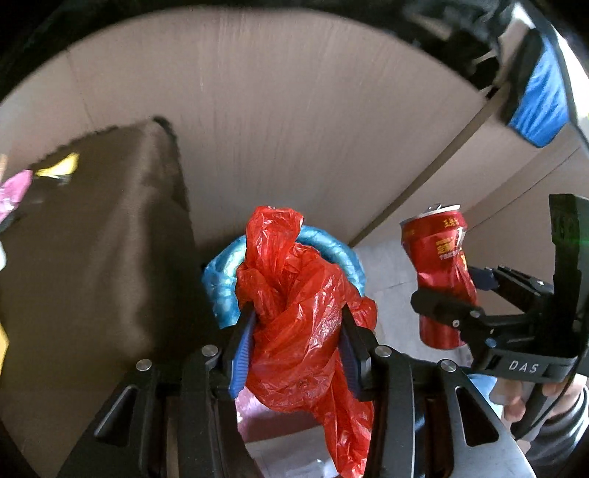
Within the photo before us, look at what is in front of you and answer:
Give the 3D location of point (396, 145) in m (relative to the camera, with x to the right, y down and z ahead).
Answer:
(0.125, -0.125, 0.239)

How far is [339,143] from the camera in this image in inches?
8.92

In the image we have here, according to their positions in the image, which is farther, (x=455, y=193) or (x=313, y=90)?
(x=455, y=193)

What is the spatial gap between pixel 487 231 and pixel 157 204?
0.80 meters

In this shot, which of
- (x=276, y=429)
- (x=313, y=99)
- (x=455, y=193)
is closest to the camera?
(x=313, y=99)

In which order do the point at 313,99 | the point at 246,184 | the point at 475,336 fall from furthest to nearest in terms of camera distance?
the point at 246,184 → the point at 313,99 → the point at 475,336

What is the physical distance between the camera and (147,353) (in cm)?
8.9

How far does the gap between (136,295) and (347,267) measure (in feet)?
1.09

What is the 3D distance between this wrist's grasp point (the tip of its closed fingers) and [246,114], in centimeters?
16.0

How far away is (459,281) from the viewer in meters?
0.12

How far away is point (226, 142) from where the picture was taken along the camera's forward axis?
19.5 centimetres

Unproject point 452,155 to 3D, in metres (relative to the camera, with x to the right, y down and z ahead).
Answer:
(0.238, -0.137, 0.259)

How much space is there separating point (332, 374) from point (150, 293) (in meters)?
0.11

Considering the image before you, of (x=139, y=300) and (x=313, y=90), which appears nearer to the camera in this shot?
(x=139, y=300)

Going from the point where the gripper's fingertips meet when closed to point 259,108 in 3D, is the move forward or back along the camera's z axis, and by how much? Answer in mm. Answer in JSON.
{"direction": "forward", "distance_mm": 36}

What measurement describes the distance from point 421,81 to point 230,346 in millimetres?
254

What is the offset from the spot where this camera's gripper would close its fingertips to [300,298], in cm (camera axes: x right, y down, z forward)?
(0.3, -1.2, -3.5)

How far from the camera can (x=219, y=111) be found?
159mm

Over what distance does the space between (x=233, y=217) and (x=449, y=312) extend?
0.989ft

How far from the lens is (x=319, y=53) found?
4.83 inches

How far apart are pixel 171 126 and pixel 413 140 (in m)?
0.27

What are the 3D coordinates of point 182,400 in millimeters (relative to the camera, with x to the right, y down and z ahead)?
(-31, 42, 46)

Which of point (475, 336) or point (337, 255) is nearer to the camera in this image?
point (475, 336)

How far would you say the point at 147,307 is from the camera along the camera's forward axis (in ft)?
0.33

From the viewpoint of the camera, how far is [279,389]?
9.1 cm

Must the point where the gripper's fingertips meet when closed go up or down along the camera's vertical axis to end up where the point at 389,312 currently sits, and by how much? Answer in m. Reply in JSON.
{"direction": "down", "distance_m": 0.180}

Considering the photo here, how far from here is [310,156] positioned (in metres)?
0.24
